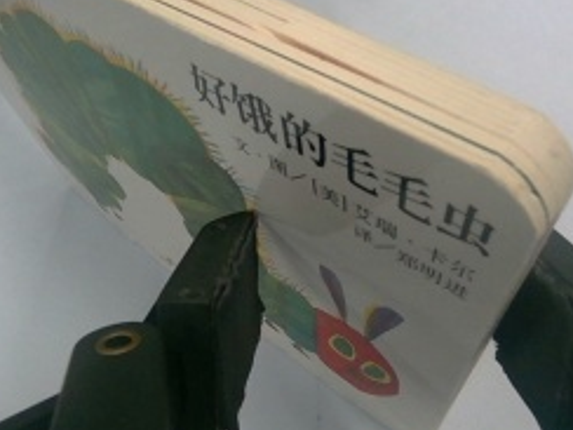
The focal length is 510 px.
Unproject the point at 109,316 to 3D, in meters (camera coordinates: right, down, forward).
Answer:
(-0.064, 0.037, 0.191)

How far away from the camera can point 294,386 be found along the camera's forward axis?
16.7 cm

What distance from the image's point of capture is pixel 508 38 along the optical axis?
262 millimetres

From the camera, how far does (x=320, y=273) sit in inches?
3.62

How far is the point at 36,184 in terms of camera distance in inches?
9.31

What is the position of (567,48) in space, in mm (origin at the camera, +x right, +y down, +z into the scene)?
(145, -86, 253)

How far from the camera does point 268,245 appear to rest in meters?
0.099

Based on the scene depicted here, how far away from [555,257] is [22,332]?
183 mm

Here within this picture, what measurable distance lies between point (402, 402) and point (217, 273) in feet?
0.223

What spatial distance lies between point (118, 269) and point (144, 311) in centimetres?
2.4

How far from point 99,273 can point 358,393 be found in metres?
0.111

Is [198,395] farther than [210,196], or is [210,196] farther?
[210,196]

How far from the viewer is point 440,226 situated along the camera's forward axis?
0.197 ft

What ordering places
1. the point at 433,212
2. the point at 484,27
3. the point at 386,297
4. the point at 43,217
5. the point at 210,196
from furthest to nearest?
the point at 484,27 → the point at 43,217 → the point at 210,196 → the point at 386,297 → the point at 433,212

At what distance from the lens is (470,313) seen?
6.9 centimetres

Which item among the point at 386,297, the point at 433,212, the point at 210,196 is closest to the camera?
the point at 433,212

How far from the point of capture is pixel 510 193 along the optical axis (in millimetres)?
50

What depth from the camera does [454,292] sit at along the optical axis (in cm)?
6.8

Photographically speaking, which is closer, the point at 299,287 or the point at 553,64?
the point at 299,287

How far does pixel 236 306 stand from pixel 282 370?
100mm

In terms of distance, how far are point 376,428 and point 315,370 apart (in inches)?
1.02

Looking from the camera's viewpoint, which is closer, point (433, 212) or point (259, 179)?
point (433, 212)

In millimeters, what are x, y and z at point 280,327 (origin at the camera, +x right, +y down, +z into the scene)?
(-2, 35, 157)
